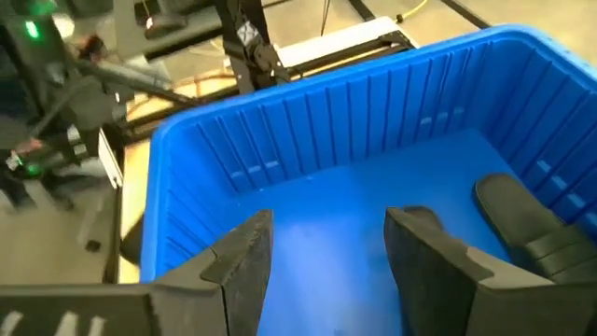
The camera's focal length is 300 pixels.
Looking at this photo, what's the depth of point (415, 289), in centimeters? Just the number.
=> 8.3
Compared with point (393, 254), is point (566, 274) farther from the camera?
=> Yep.
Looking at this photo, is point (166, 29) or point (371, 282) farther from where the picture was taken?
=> point (166, 29)
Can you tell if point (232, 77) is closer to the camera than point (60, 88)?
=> Nope.
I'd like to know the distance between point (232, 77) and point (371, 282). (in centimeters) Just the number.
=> 61.1
